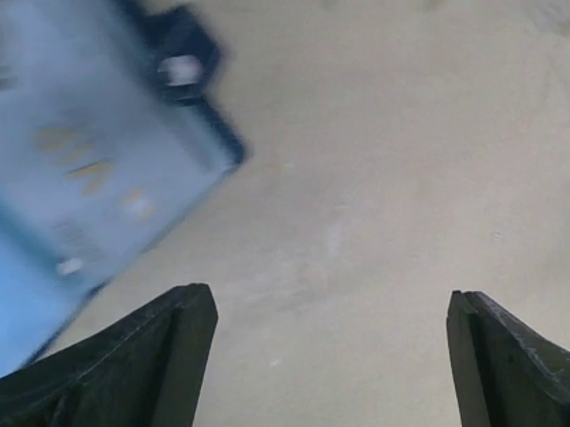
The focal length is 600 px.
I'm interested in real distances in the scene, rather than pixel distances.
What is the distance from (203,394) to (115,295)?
0.06 m

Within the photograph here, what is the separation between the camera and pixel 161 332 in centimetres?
11.6

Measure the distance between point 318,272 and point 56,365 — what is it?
0.18m

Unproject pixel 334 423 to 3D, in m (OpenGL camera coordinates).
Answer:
(0.025, -0.103, -0.294)

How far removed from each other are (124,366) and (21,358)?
0.397 ft

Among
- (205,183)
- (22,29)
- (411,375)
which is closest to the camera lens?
(22,29)

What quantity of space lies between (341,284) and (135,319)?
0.17m

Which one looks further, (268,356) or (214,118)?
(268,356)

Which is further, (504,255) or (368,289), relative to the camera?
(504,255)

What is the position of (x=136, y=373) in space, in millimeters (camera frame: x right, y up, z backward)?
(-24, -27, -103)

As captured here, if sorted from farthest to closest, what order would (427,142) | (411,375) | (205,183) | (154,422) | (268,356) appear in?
(411,375) → (427,142) → (268,356) → (205,183) → (154,422)

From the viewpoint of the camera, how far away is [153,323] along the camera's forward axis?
0.12 meters

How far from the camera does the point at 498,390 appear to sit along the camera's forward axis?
0.10 meters

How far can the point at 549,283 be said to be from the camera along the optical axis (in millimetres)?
357

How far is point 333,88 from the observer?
0.848 feet

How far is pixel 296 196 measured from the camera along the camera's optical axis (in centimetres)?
26.0

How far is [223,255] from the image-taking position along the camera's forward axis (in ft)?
0.82

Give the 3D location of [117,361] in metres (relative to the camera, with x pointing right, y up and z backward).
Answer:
(-0.026, -0.023, -0.097)

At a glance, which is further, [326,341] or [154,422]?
[326,341]

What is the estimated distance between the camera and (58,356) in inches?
3.98

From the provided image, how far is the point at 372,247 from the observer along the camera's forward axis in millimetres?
285

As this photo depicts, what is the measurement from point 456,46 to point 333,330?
152mm

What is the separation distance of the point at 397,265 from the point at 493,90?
0.11 m
